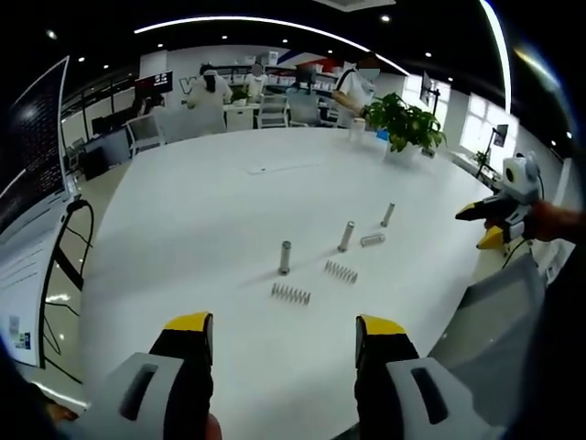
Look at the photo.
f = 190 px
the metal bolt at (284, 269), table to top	5.9 cm
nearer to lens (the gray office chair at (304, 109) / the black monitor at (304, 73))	the gray office chair
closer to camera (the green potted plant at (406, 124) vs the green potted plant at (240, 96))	the green potted plant at (406, 124)
